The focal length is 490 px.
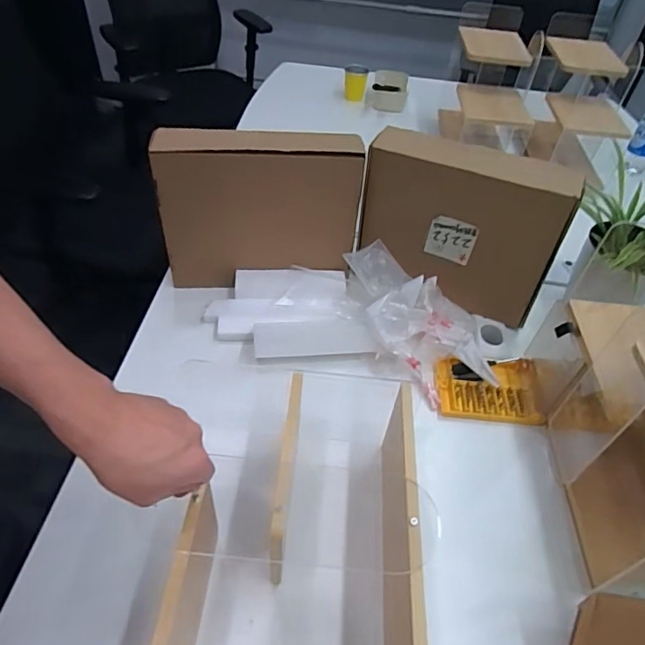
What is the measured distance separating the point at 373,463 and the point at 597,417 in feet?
1.127

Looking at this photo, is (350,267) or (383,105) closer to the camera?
(350,267)

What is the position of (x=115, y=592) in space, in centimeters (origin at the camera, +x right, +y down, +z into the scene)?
(-22.1, 28.8, 52.8)

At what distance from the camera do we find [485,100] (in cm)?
111.5

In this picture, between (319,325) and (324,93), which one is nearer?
(319,325)

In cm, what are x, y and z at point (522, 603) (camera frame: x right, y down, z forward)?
(23.0, 32.3, 56.9)

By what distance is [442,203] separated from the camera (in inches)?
30.34

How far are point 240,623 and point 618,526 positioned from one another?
472 mm

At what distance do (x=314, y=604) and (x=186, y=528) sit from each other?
0.634ft

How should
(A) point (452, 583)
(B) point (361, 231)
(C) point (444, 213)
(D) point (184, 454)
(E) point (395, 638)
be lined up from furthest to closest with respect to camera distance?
(B) point (361, 231) > (C) point (444, 213) > (A) point (452, 583) > (E) point (395, 638) > (D) point (184, 454)

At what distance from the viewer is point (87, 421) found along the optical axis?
0.352 meters

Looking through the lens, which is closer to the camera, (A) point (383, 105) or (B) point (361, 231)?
(B) point (361, 231)

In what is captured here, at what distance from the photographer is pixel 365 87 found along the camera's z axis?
1.409 m

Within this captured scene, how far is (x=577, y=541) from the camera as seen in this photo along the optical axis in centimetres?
62.2

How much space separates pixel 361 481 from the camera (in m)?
0.653

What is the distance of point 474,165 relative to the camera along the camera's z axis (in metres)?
0.724

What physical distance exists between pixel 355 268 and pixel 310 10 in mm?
2225

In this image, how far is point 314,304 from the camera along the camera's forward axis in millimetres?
843

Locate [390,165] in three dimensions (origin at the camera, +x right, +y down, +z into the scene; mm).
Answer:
(105, -241, 759)

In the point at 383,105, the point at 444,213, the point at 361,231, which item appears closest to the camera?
the point at 444,213

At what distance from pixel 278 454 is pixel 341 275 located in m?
0.344

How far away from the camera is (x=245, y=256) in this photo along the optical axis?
3.177 ft

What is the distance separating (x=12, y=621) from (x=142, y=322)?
447 mm
